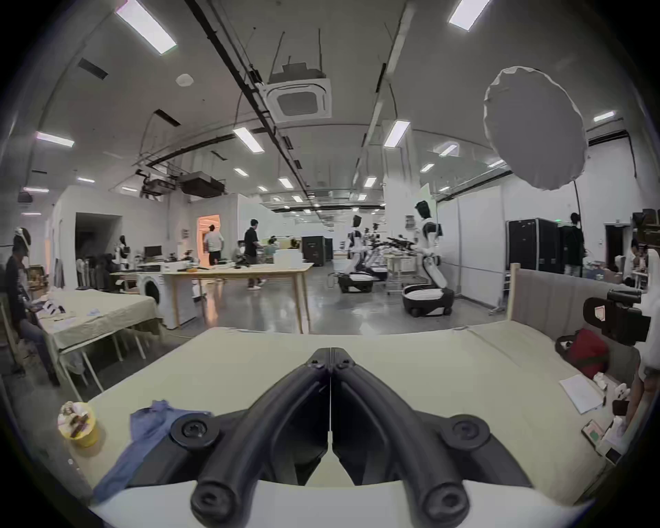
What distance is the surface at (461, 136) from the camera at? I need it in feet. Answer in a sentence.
It's 16.3 feet away.
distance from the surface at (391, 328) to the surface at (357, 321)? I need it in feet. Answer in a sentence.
It comes to 1.6 feet.
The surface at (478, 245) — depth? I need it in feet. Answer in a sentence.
The camera is 8.2 feet from the surface at (478, 245).
